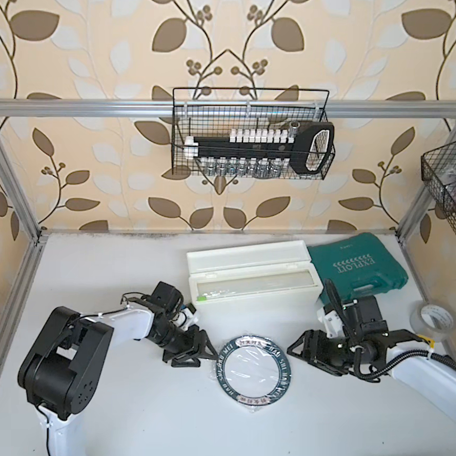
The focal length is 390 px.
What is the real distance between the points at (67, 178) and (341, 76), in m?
0.759
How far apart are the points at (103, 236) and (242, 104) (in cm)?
58.4
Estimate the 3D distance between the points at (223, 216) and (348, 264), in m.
0.402
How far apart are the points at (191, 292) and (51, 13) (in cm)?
68.4
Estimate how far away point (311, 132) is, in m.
0.823
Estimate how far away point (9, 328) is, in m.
1.039
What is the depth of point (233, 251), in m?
1.062
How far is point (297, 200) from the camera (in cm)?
118.2
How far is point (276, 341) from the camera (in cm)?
97.1
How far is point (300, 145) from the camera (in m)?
0.851
